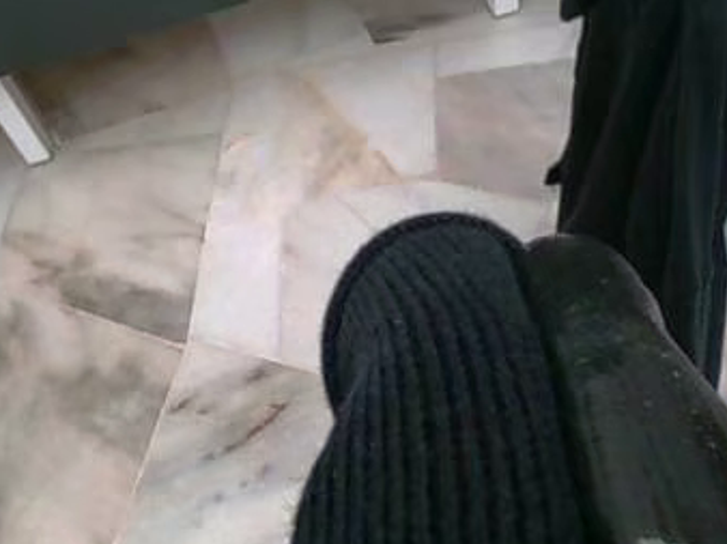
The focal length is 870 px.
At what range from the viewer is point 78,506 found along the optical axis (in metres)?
0.942

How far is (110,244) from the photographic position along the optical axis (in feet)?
3.773

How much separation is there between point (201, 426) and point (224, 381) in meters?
0.059

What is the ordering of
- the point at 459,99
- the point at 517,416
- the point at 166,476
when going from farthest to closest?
the point at 459,99
the point at 166,476
the point at 517,416

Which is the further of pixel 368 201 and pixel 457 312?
pixel 368 201

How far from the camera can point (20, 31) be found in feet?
3.348

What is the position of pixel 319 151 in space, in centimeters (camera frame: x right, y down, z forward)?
(-5.7, -16.3, 117.3)

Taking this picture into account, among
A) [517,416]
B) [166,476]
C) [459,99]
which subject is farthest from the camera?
[459,99]

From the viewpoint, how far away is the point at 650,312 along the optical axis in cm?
7.5

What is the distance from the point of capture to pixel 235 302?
3.471 ft

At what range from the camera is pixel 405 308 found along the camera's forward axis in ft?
0.230

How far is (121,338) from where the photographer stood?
105.9 centimetres

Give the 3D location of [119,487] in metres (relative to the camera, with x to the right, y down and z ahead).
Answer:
(-0.264, 0.234, 0.946)

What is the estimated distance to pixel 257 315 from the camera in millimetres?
1041

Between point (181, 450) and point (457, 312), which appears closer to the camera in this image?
point (457, 312)

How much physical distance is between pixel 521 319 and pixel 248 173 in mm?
1130

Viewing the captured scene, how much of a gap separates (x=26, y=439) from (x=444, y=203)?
1.865ft

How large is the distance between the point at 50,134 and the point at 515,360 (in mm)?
1316

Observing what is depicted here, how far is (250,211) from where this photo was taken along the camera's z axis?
3.729ft

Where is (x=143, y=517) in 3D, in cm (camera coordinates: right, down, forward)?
(-23.2, 26.0, 92.2)

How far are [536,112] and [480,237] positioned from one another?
1.101 metres

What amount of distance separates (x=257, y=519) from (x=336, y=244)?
1.154ft
